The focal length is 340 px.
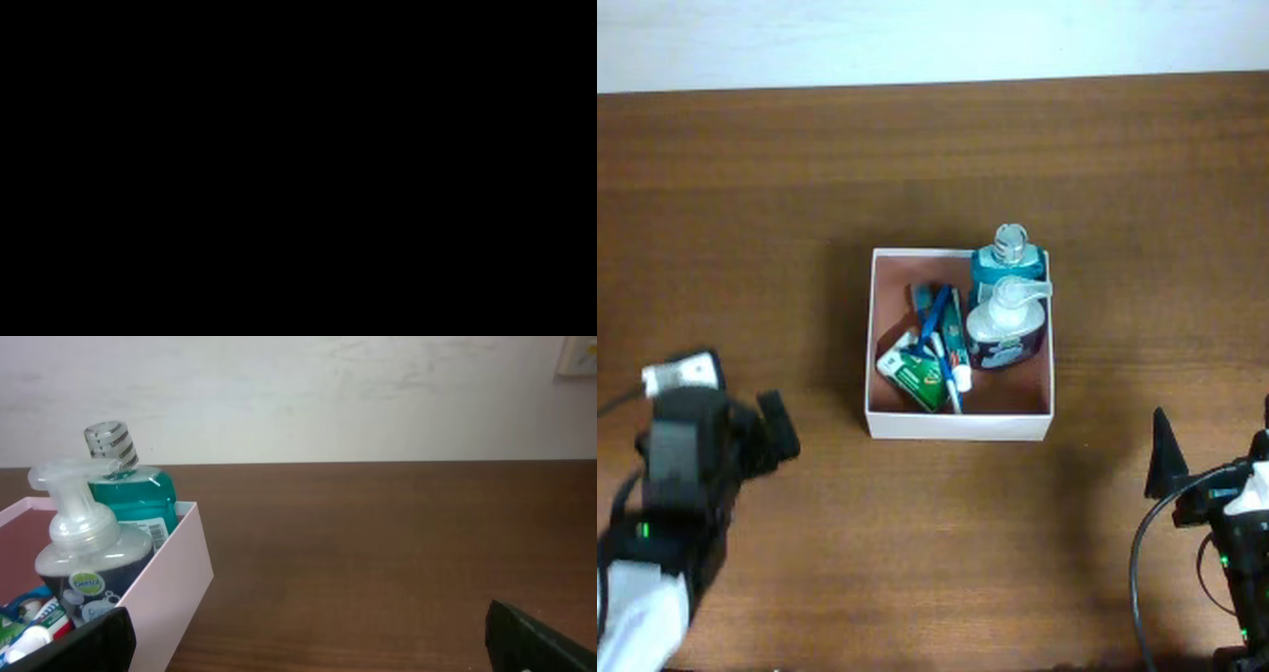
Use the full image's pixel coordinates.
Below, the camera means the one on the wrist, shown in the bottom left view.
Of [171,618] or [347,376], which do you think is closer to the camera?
[171,618]

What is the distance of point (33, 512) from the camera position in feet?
1.153

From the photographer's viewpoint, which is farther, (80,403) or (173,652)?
(80,403)

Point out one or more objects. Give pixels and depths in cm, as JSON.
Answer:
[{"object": "teal bottle", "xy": [133, 491], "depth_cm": 27.5}, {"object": "container", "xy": [168, 590], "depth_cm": 27.7}, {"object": "pump bottle", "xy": [85, 560], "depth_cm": 24.5}]

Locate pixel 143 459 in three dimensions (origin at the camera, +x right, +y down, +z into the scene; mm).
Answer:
(-299, -86, 656)

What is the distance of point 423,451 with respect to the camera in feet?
1.976

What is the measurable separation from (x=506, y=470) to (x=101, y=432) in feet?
1.903

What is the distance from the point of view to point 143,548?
0.860ft

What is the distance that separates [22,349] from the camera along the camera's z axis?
57.0 cm

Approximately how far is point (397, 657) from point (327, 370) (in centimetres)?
43.6

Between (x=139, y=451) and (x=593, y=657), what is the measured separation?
696 millimetres

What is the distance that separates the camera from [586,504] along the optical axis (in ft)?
1.494

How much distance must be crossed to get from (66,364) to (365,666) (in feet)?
2.156

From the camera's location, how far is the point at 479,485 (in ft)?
1.699

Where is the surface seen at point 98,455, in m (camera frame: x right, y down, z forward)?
(-0.156, -0.038, 0.263)

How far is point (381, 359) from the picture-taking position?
0.533 metres

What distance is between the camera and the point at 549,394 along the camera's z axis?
53.6 cm

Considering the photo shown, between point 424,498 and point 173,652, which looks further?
point 424,498
